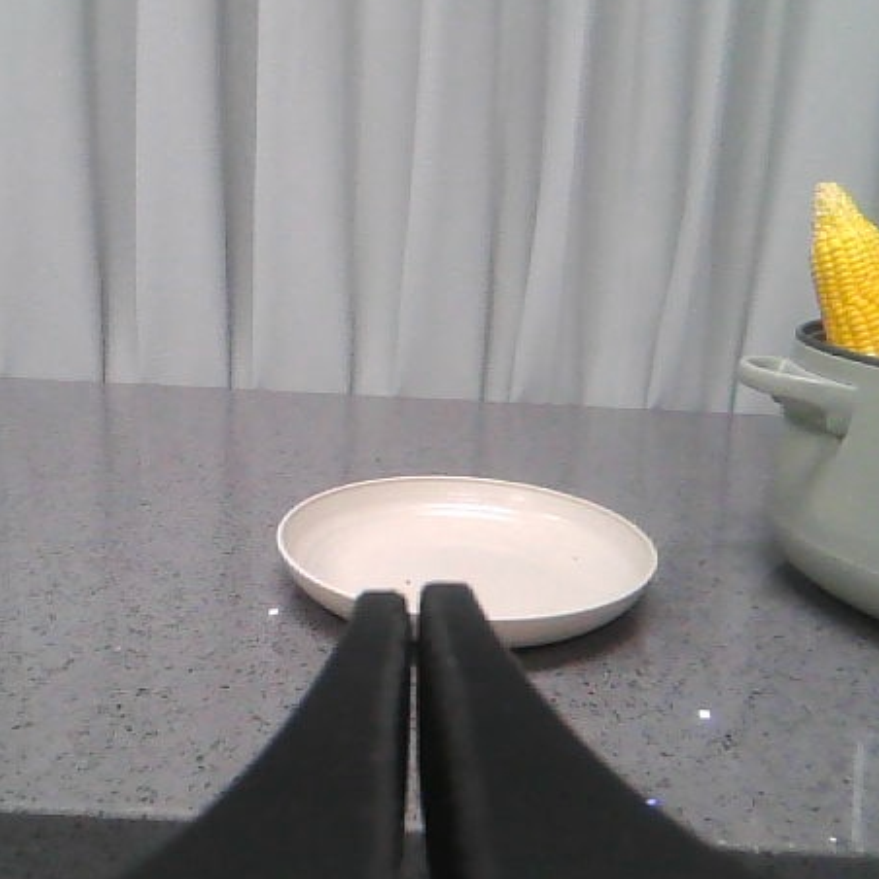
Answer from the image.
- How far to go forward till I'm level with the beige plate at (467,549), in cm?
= 37.3
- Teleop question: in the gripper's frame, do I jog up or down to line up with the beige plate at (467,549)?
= down
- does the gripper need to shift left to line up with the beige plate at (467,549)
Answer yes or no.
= no
